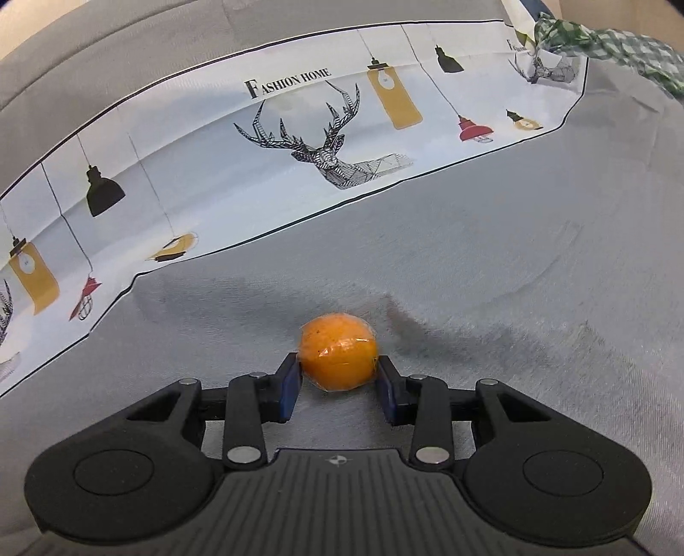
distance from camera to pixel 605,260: 18 cm
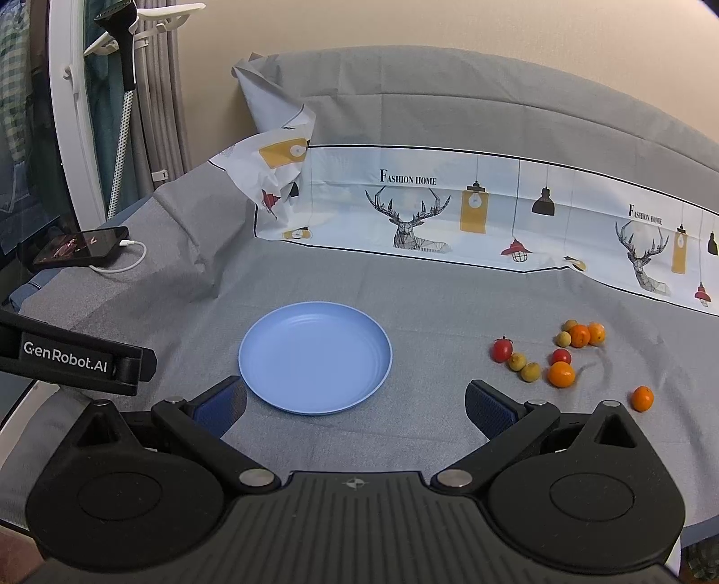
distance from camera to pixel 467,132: 63 cm
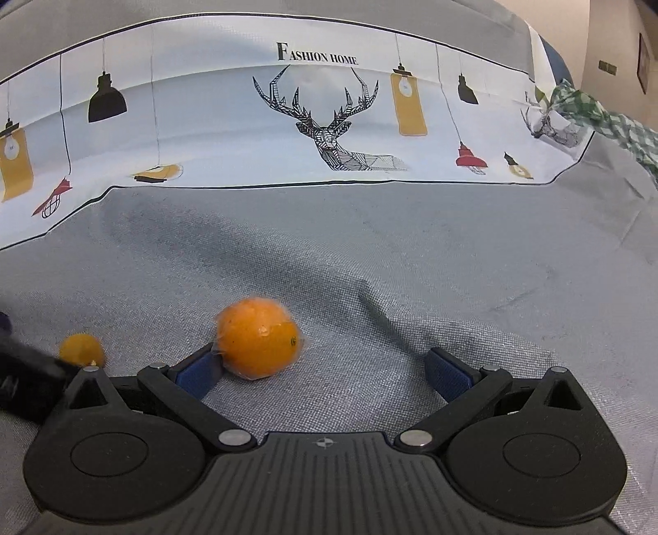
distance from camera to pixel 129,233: 20 cm
